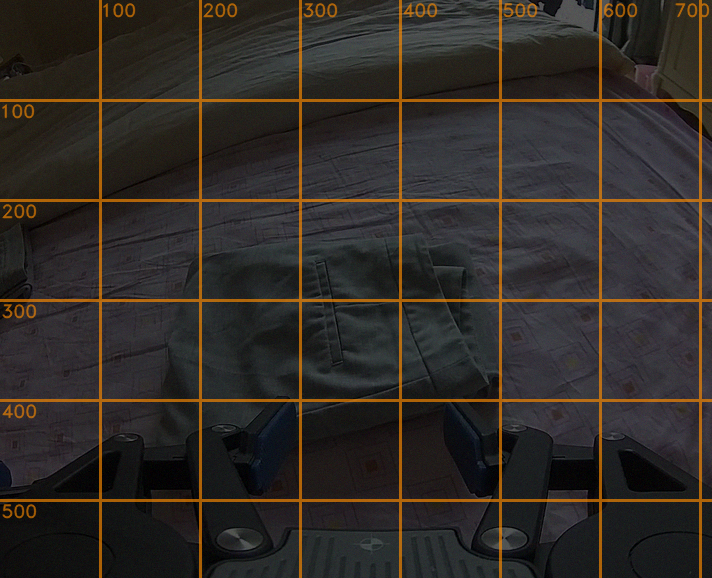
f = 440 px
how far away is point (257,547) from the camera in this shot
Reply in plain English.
Point (257,547) sits about 56mm away.
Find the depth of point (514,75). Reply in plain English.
I'd say 706mm.
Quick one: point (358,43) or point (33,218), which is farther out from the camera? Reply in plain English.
point (358,43)
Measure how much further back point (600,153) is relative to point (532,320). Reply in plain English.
155mm, approximately.
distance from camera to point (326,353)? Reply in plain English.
Roughly 381mm from the viewpoint.
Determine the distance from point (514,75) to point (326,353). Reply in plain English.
Around 631mm.
